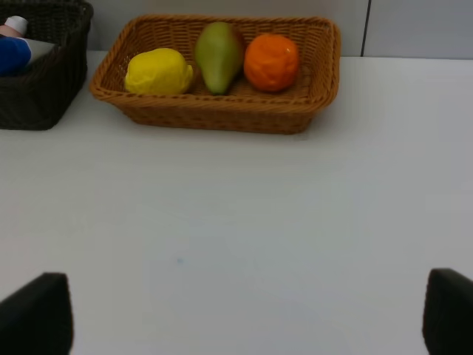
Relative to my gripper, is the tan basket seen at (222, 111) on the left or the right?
left
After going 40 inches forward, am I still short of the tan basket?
no
